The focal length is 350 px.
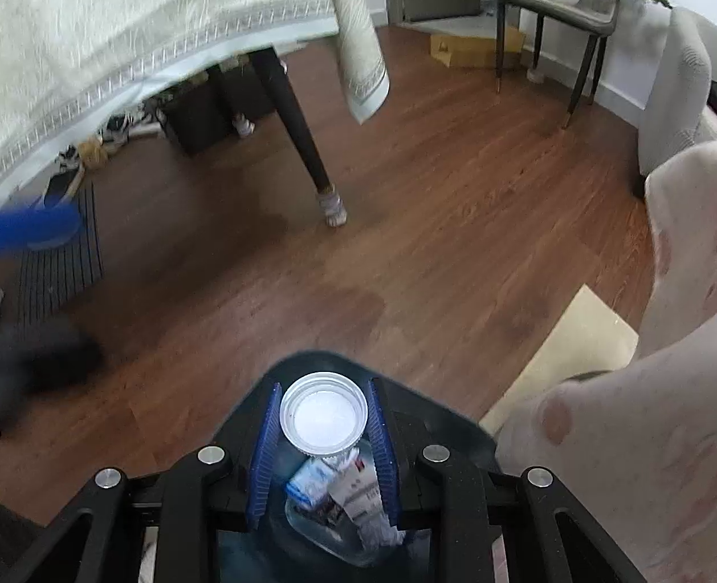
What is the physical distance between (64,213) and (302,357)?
0.757 feet

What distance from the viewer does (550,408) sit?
15.0 cm

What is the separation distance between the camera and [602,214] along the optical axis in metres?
0.754

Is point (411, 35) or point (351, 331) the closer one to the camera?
point (351, 331)

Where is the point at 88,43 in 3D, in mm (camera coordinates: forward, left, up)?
(202, 260, 254)

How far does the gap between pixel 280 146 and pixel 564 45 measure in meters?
1.350

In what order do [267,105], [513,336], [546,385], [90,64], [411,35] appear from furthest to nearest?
1. [411,35]
2. [267,105]
3. [513,336]
4. [546,385]
5. [90,64]

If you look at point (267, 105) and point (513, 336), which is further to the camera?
point (267, 105)

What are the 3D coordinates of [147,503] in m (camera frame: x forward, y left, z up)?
(0.058, 0.046, -0.049)

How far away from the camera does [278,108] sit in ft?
1.715

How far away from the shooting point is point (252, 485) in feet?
0.233

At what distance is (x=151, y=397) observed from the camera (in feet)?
1.867

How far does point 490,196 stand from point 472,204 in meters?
0.063

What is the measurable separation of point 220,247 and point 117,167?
2.449 feet

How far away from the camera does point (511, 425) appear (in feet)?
0.628

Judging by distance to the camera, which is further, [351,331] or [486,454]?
[351,331]

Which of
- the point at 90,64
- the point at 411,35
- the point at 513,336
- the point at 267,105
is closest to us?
the point at 90,64

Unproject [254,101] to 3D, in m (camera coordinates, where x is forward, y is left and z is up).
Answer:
(0.992, 0.326, 0.625)

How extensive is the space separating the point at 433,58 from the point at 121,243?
4.818 feet

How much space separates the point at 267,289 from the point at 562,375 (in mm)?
593

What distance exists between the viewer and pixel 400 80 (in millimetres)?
1179

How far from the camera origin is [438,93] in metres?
1.101

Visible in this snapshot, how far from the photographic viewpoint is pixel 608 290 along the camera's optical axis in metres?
0.632
